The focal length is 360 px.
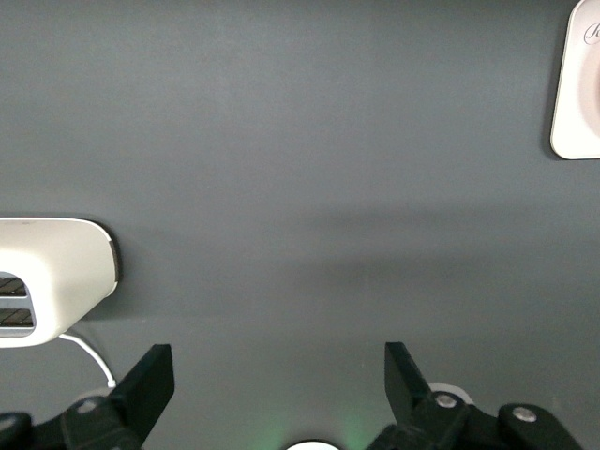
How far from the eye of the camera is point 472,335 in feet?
2.061

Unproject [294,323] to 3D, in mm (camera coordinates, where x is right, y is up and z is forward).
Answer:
(-14, -162, 622)

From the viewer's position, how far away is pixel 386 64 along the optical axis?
0.507m

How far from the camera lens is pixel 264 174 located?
55.0 cm

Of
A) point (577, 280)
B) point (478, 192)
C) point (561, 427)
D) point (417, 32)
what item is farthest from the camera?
point (577, 280)

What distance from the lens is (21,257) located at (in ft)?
1.411

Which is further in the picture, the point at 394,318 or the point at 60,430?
the point at 394,318

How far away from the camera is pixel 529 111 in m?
0.525

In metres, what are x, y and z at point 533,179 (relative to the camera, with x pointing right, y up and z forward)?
(0.355, 0.076, 0.553)

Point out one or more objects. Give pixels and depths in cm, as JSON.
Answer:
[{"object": "tray", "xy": [575, 93], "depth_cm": 51.4}]

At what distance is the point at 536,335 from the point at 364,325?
0.995 feet

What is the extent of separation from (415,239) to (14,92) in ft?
2.077

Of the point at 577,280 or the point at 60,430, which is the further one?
the point at 577,280

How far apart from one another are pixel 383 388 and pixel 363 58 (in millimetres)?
553

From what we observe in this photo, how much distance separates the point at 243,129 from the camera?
20.94 inches

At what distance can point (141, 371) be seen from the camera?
0.126m

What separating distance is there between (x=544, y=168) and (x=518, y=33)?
198 mm

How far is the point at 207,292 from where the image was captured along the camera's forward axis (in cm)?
60.4
